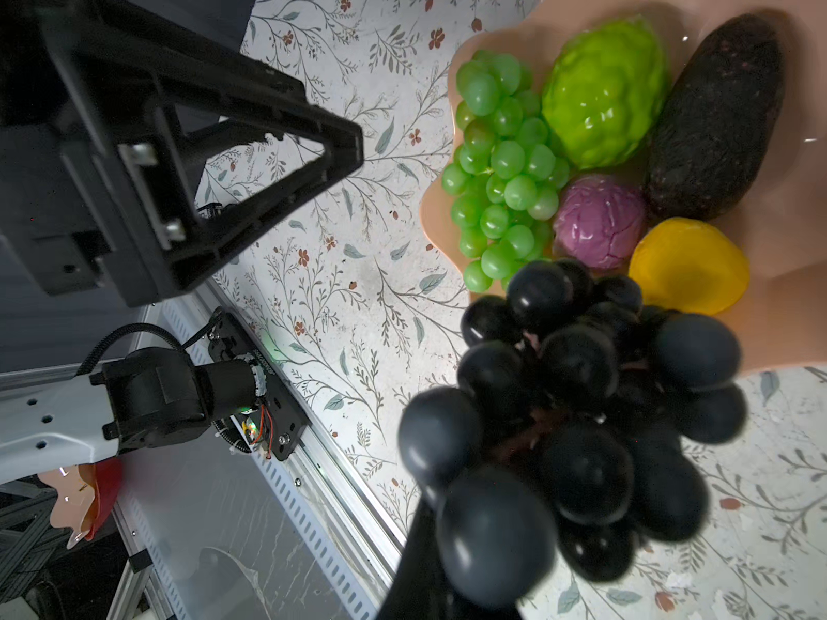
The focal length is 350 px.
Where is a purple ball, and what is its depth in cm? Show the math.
Position in the image: (601, 210)
Edge pixels: (560, 201), (637, 241)
Span in the image = √((637 - 560)² + (241 - 201)²) = 87 px
Actual span ≈ 4.8 cm
Distance from the camera = focal length × actual span / span in the image = 350 × 4.8 / 87 = 19.3 cm
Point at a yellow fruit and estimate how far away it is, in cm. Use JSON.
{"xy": [691, 274], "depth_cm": 17.2}
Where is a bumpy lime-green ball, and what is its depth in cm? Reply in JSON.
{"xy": [608, 82], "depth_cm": 17.2}
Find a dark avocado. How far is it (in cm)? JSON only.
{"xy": [722, 108], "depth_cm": 16.3}
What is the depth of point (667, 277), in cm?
17.8
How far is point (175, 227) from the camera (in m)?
0.101
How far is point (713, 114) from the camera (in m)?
0.166
